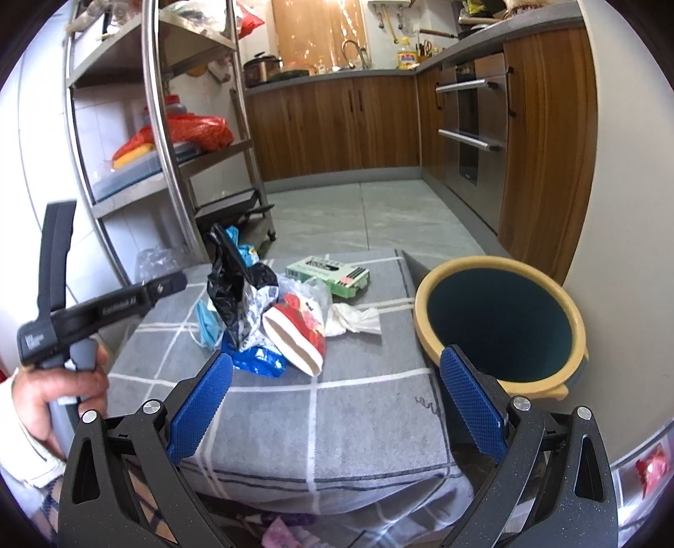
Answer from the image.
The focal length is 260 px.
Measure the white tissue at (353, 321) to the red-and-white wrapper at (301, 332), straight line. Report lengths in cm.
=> About 9.6 centimeters.
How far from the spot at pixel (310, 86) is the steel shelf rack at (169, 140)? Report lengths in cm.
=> About 132.0 centimeters.
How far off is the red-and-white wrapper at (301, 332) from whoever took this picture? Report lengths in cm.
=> About 27.5 centimeters.
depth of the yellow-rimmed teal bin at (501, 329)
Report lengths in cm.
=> About 41.2 centimeters.
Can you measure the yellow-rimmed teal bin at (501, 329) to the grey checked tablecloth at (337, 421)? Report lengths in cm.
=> About 35.5 centimeters.
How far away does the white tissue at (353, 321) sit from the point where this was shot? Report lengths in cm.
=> About 34.9 centimeters.
